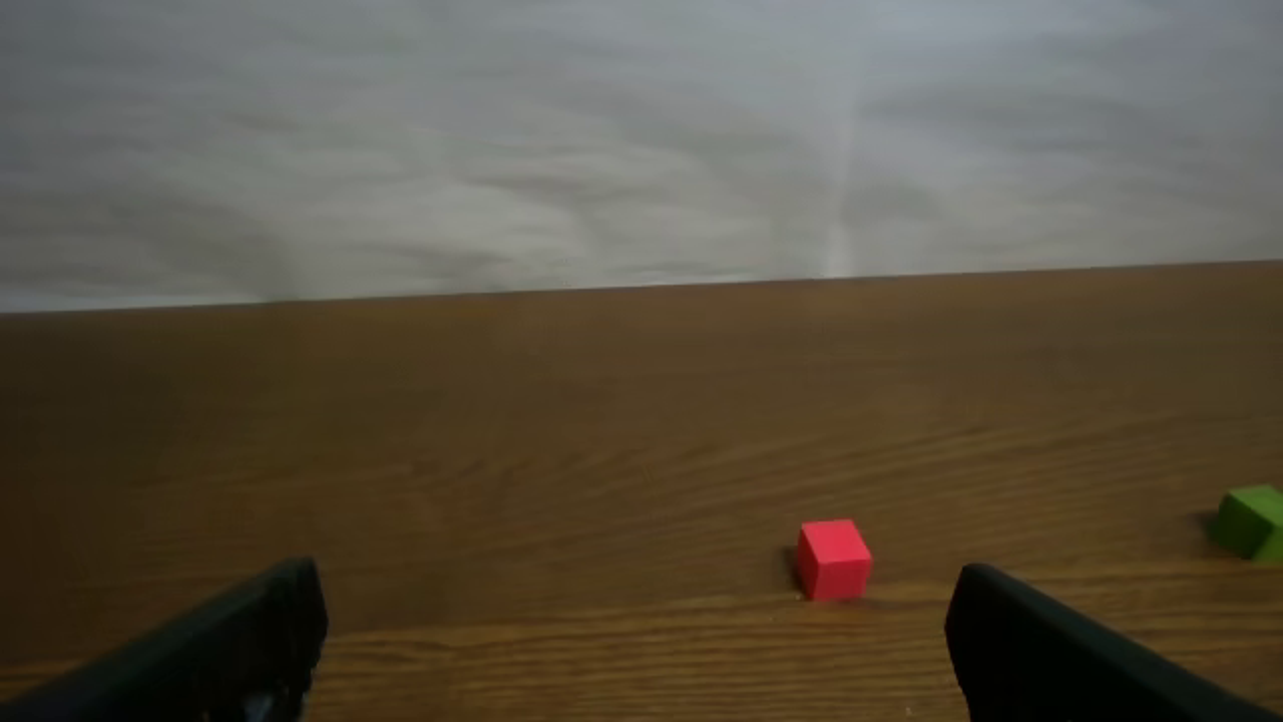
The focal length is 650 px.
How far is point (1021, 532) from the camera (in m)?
0.35
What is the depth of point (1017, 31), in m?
0.56
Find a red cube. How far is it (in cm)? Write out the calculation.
Location: (836, 558)
Endpoints: (833, 522), (833, 598)
Apparent size = 598 - 522 = 76 px
Actual size: about 3.5 cm
Depth = focal length * actual size / apparent size = 650 * 3.5 / 76 = 29.9 cm
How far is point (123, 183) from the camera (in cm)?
55.2
